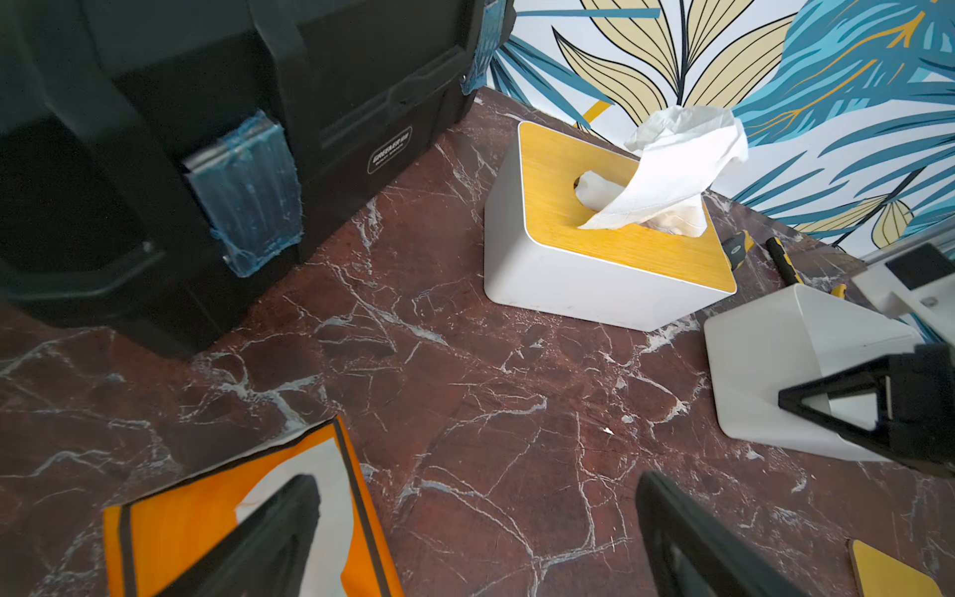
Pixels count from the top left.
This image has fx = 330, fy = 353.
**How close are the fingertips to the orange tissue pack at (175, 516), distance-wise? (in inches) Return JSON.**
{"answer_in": 5.0}

